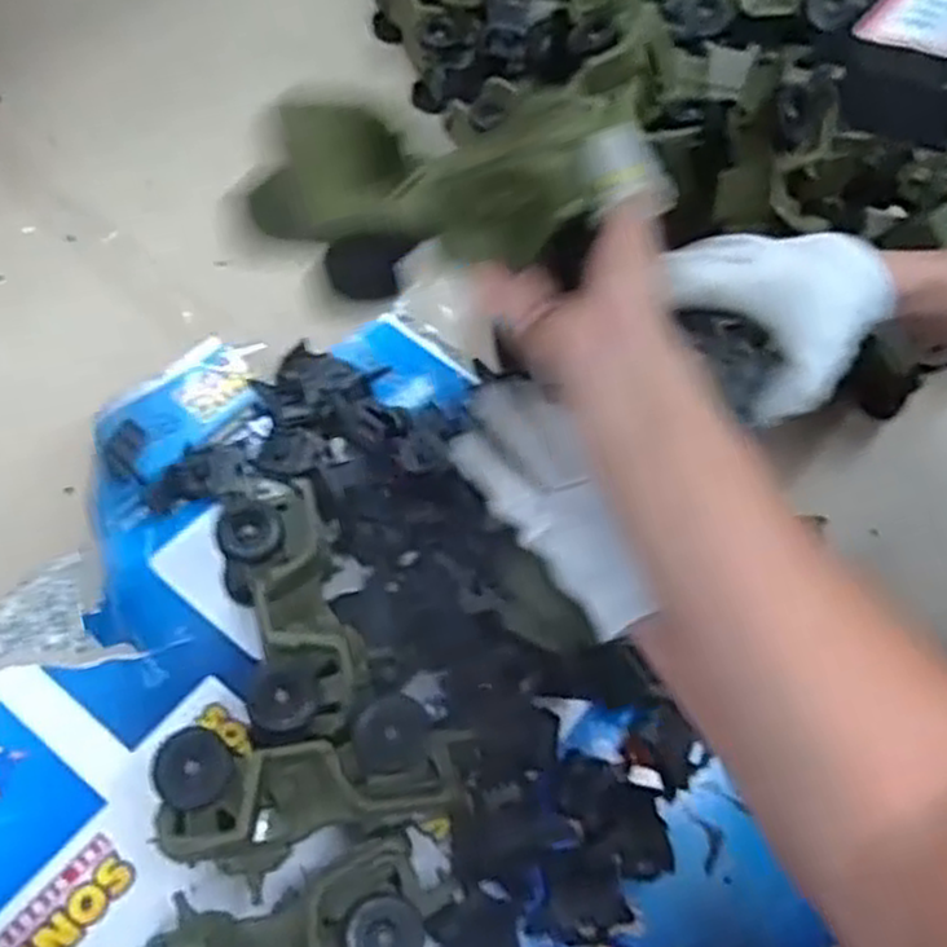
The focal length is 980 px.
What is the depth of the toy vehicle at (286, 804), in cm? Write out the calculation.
Edge pixels: (154, 754), (459, 802)
Physical span ≈ 18.1 cm
Span in the image = √((459 - 154)² + (802 - 754)²) = 309 px
Distance = focal length × physical span / span in the image = 980 × 18.1 / 309 = 57.4 cm
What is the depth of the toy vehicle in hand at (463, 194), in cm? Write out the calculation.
Edge pixels: (246, 204), (595, 189)
Physical span ≈ 16.2 cm
Span in the image = √((595 - 246)² + (204 - 189)²) = 349 px
Distance = focal length × physical span / span in the image = 980 × 16.2 / 349 = 45.5 cm
